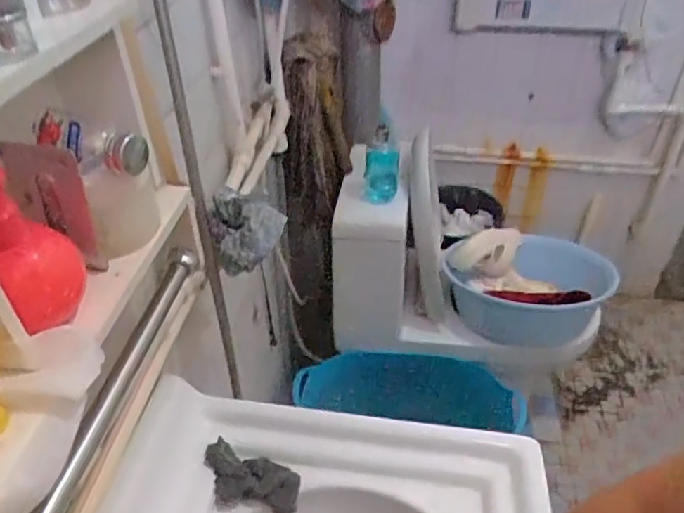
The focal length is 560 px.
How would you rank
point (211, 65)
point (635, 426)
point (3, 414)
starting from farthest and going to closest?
1. point (635, 426)
2. point (211, 65)
3. point (3, 414)

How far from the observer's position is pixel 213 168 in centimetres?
90.9

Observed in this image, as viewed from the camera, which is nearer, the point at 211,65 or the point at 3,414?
the point at 3,414

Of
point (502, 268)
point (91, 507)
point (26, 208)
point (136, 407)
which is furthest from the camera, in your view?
point (502, 268)

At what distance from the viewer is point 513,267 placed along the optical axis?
144.0 cm

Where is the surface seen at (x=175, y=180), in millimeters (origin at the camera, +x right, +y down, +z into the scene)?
(-192, -88, 641)

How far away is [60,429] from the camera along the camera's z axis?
323mm

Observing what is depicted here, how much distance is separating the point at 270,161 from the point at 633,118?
3.700 ft

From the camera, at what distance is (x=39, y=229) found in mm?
359

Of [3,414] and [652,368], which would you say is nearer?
[3,414]

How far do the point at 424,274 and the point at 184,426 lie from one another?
79.1cm

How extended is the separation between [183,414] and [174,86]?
0.39m

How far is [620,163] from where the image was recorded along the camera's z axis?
1704mm

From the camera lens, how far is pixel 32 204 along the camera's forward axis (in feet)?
1.32

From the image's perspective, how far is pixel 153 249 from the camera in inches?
17.92

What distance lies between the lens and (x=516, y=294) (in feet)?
4.66

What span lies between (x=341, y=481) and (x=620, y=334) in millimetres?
1578

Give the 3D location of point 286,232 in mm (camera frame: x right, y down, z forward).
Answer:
(-125, -55, 1253)

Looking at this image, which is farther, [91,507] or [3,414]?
[91,507]

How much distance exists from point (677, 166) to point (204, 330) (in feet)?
5.33

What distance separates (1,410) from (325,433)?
16.47 inches

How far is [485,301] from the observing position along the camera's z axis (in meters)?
1.29

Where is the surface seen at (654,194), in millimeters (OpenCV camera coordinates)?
(1018, -202, 1808)
